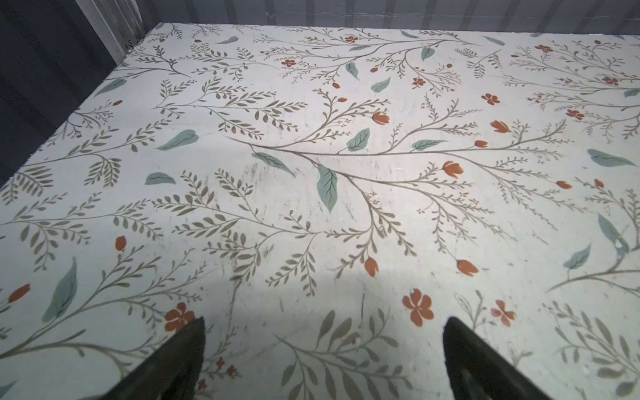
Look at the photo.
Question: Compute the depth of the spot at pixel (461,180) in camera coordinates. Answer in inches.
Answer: Relative to the camera, the spot at pixel (461,180) sits at a depth of 7.0 in.

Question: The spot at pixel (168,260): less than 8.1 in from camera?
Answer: Yes.

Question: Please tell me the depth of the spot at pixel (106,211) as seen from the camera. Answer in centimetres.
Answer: The camera sees the spot at pixel (106,211) at a depth of 16.5 cm.

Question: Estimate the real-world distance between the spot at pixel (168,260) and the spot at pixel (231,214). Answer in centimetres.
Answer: Going straight from the spot at pixel (168,260) to the spot at pixel (231,214) covers 4.3 cm.

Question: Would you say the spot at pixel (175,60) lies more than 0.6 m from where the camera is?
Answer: No.

